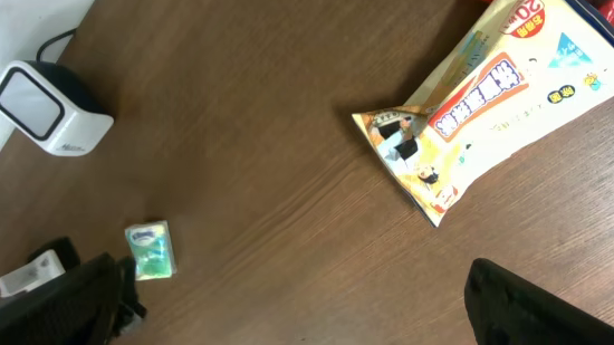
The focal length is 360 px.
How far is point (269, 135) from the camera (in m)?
0.440
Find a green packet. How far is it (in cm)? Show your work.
Location: (146, 237)
Edges: (145, 224), (156, 278)
Span in pixels = sqrt((156 - 145)**2 + (278 - 224)**2) = 55 px
Actual span ~ 7.5 cm
Distance = focal length * actual span / span in pixels = 360 * 7.5 / 55 = 49.1 cm
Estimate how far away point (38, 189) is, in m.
0.595
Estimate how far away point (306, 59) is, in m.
0.414
